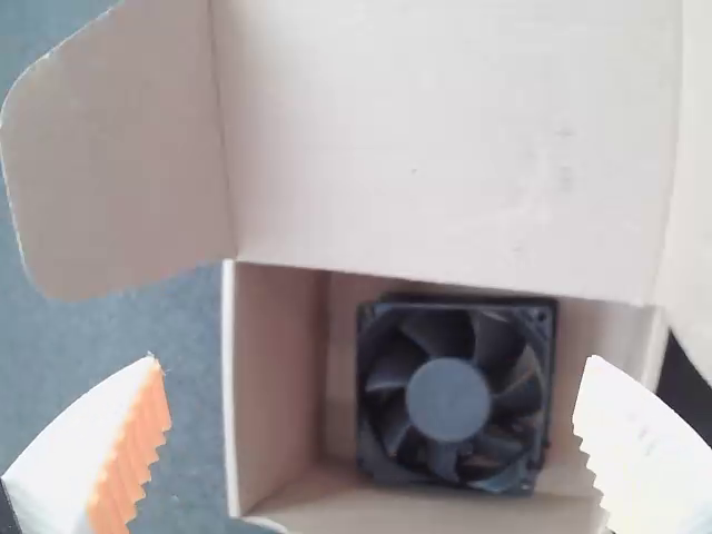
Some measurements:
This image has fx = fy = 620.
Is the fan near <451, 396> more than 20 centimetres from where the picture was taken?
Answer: yes
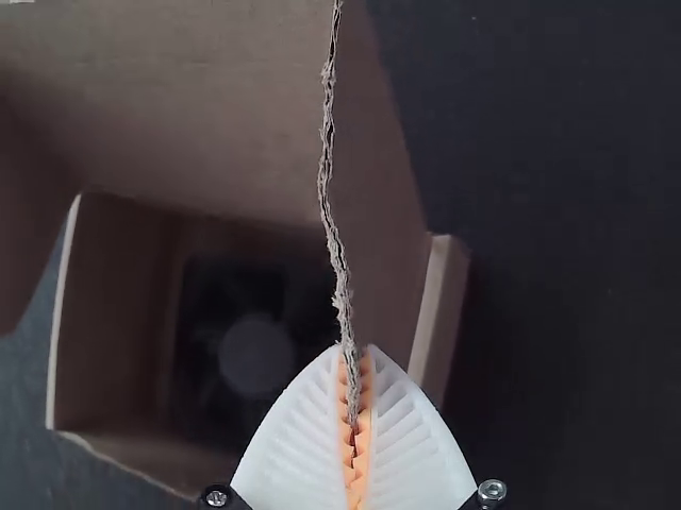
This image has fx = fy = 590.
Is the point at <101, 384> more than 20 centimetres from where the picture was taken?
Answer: yes
